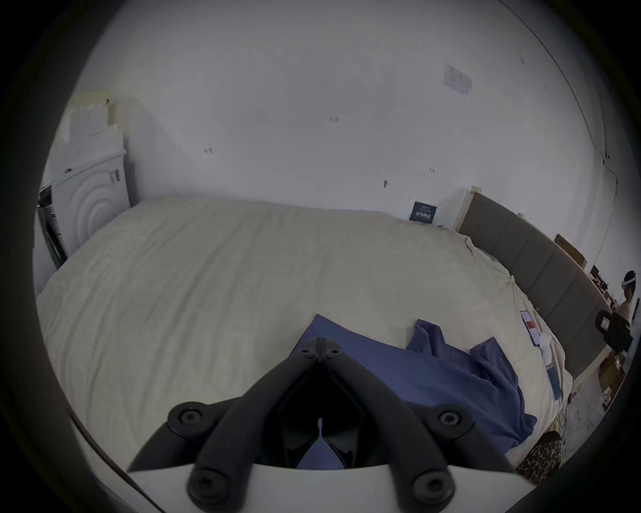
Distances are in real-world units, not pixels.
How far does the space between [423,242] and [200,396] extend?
91.7 centimetres

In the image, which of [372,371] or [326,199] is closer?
[372,371]

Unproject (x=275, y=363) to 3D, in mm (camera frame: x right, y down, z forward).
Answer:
(-77, 181, 284)

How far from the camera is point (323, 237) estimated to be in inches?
26.15

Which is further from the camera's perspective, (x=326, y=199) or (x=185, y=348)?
(x=326, y=199)

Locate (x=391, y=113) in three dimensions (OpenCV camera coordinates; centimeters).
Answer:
(35.7, -72.7, 73.6)

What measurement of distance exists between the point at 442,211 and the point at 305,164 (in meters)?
0.898

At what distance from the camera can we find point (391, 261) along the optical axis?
1.982ft

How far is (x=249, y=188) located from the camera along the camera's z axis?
0.932 metres

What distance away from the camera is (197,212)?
0.709 metres

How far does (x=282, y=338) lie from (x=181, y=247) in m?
0.437

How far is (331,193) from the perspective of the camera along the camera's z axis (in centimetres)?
97.5

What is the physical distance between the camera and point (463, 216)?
97.5 centimetres

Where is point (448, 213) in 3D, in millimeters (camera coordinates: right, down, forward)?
(851, -288, 1055)

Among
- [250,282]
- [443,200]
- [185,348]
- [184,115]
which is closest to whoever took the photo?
[185,348]

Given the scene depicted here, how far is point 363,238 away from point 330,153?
0.486 meters

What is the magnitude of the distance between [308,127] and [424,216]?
2.811ft

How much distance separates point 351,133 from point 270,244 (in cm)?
68.3

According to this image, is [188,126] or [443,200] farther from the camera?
[443,200]

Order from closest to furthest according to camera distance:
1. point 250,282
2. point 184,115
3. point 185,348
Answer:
1. point 185,348
2. point 250,282
3. point 184,115

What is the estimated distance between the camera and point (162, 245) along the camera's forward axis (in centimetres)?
47.7

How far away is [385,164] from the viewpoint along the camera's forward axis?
89.5 cm

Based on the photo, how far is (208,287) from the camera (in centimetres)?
38.8
